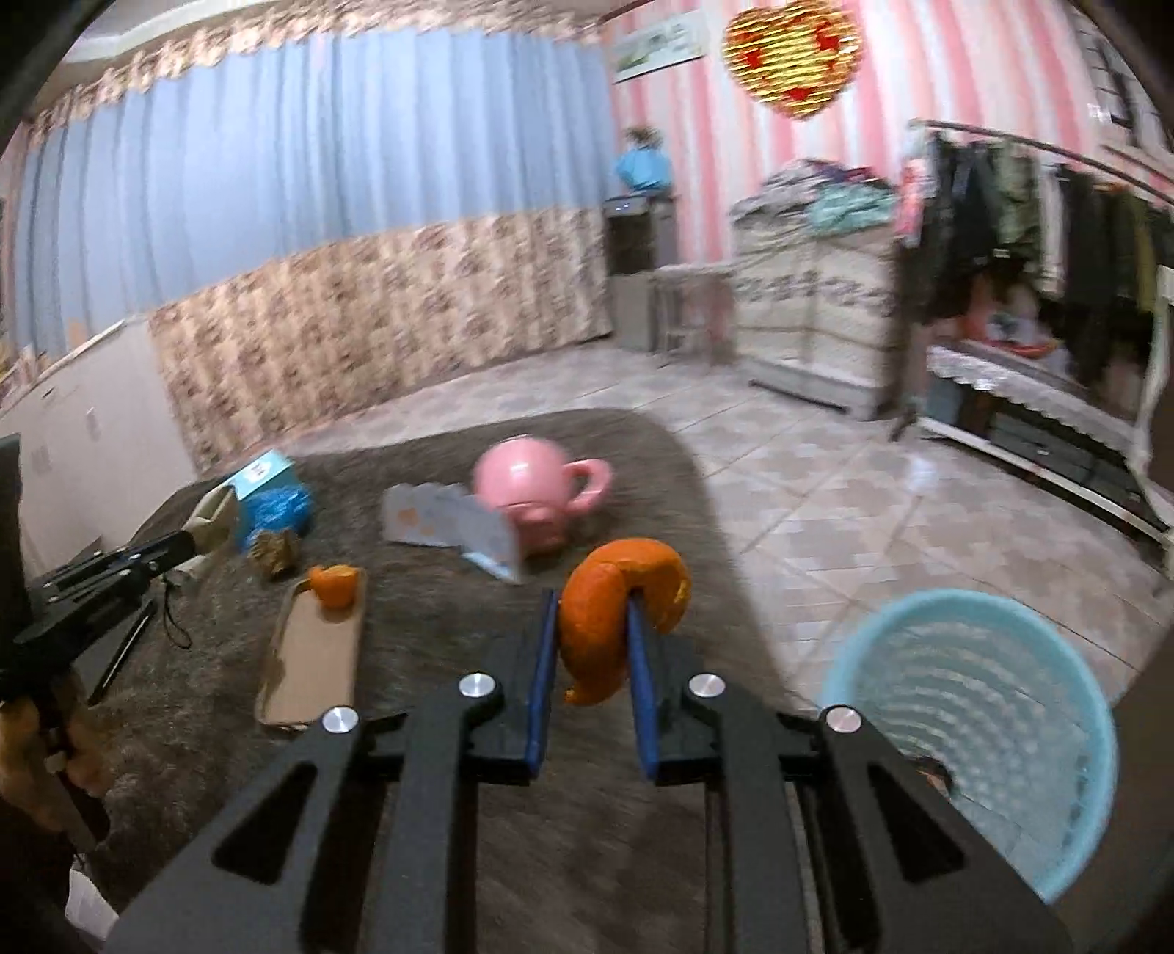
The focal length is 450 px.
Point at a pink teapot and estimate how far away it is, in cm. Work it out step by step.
Location: (523, 478)
Opposite edges: (495, 445), (574, 517)
Span in the image = √((574 - 495)² + (517 - 445)²) = 107 px
True span ≈ 8.5 cm
Depth = focal length × true span / span in the image = 450 × 8.5 / 107 = 35.7 cm
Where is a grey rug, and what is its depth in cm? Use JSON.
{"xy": [593, 859], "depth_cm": 14.9}
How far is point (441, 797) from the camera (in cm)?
4.8
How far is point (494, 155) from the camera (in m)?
2.16
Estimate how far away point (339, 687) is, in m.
0.24
